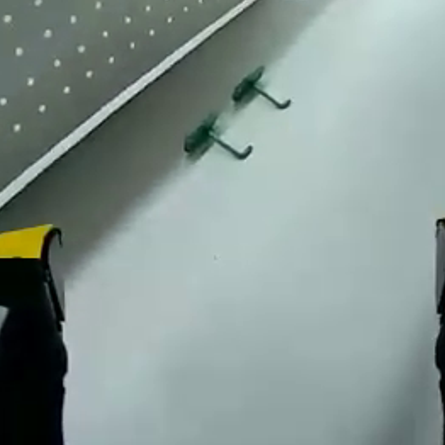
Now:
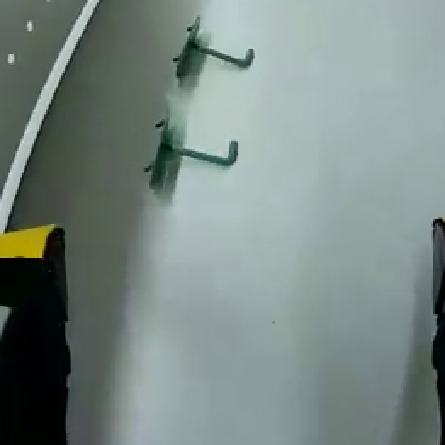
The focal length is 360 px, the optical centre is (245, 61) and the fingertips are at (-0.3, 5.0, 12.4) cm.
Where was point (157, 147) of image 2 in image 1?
[201, 127]
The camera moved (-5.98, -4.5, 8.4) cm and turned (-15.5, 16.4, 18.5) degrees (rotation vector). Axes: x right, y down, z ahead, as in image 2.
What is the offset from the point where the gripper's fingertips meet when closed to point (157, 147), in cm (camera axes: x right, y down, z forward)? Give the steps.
Match in image 1: (201, 127)
Lens distortion: small
Corrected for the turn = (201, 127) rotated by (15.5, -16.4, -18.5) degrees = (102, 60)
Parallax in y = 60 - 147 = -87 px
Pixels from centre = 60 - 61 = -1 px
Depth = (focal length × move down - pixels from centre × move ahead) / parallax = (360 × (-4.5) - (-1) × 8.4) / (-87) = (-1620 - (-8.4)) / (-87) = -1611.6 / (-87) = 18.5 cm
Right of the camera ≈ -4.7 cm
Down from the camera ≈ 4.6 cm
Offset = (right, down, depth) - fingertips = (-4.7, 4.6, 18.5) - (-0.3, 5.0, 12.4) = (-4.4, -0.4, 6.1) cm
Between the fingers? no
